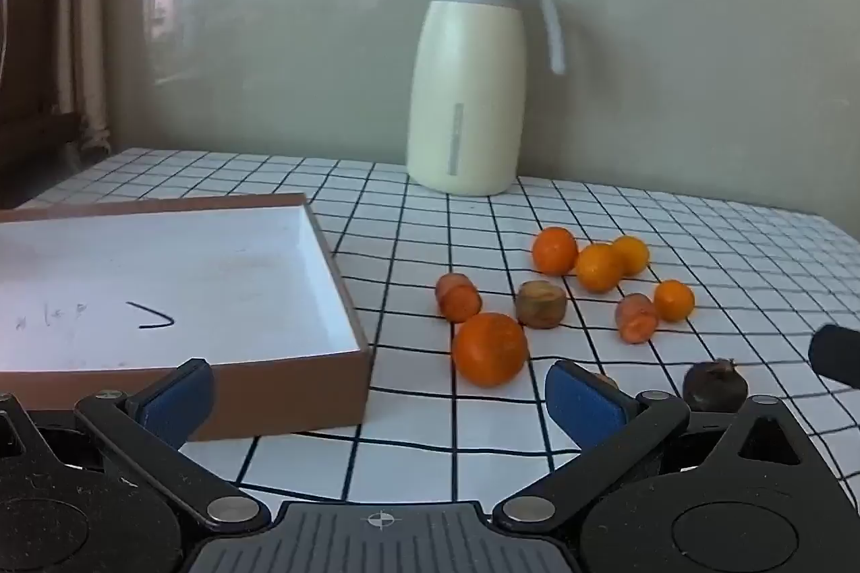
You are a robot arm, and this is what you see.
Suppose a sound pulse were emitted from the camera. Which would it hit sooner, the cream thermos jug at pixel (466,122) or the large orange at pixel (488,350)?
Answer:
the large orange
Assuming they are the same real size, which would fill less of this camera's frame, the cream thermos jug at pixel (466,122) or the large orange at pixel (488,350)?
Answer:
the cream thermos jug
